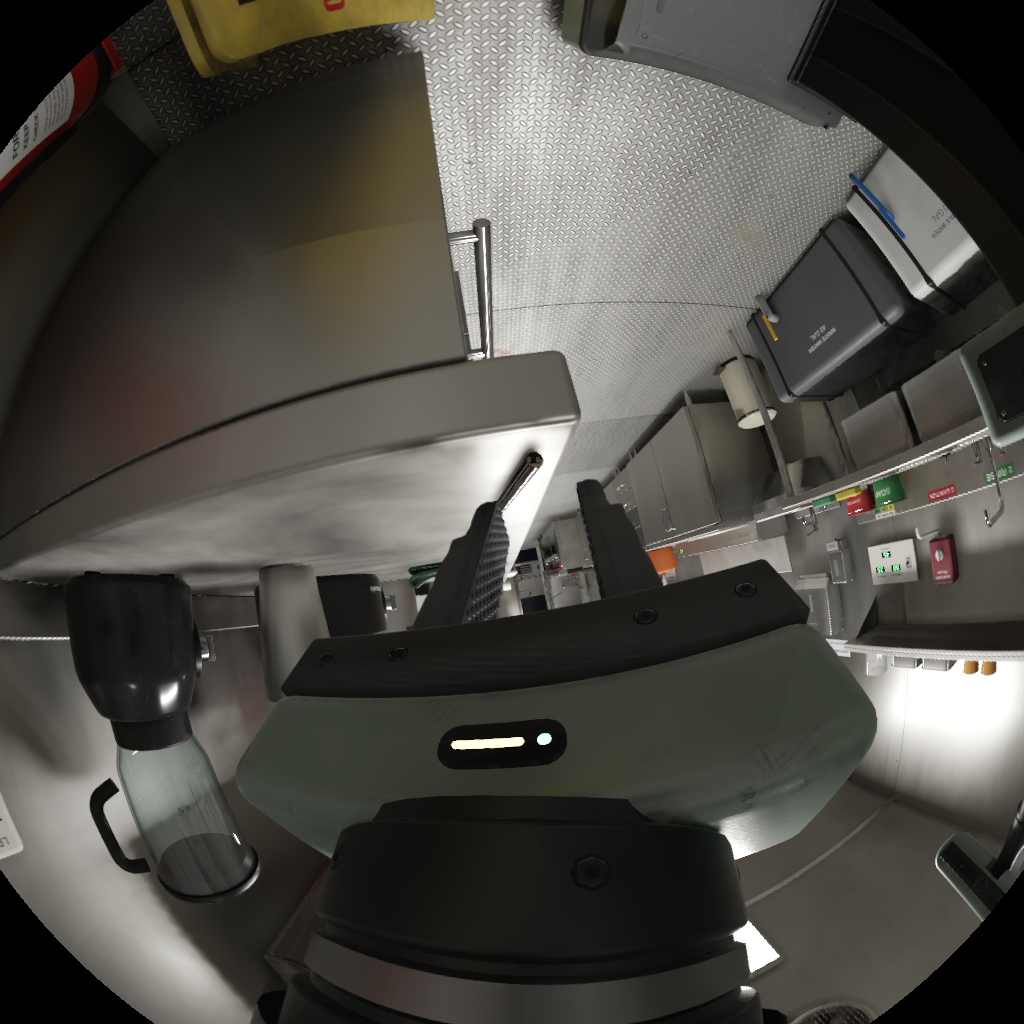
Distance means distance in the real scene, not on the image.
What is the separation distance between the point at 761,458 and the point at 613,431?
110.1 cm

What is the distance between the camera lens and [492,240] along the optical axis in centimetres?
90.8

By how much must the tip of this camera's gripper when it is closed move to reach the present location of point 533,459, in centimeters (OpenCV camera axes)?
(-0.5, -2.3, -2.4)

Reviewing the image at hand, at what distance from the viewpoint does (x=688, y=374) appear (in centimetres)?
192.7

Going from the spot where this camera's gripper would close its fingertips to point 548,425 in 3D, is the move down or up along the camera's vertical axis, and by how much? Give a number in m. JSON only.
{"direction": "up", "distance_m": 0.033}

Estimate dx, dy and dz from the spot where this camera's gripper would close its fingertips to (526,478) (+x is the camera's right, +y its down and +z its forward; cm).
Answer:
(-0.8, -1.6, -1.1)

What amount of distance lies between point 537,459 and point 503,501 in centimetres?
6.0

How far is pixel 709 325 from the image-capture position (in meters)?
1.450

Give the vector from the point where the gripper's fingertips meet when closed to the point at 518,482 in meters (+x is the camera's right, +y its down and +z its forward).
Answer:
(-0.012, -0.015, -0.003)

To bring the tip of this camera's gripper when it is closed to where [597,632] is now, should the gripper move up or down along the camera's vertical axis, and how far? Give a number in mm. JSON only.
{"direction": "down", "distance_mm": 21}

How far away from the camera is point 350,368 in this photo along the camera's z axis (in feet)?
0.456

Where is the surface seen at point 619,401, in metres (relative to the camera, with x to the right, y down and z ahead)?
(0.662, -0.681, 2.188)

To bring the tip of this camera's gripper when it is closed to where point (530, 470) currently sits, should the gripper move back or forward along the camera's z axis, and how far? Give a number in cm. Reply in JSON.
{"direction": "back", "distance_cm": 2.1}

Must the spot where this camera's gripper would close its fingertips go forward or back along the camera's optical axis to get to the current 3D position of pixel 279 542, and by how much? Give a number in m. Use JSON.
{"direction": "forward", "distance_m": 0.055}

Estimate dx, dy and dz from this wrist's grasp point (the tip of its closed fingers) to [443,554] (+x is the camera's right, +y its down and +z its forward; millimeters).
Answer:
(-104, 55, 300)

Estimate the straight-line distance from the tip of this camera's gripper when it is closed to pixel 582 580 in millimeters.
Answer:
7545

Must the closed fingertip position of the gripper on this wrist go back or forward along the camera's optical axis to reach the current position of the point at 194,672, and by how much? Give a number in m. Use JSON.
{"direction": "forward", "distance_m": 0.094}

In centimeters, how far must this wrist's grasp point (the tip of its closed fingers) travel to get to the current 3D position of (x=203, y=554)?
26.5

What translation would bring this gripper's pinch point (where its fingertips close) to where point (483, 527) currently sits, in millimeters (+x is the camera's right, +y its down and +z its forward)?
(-27, 6, -29)
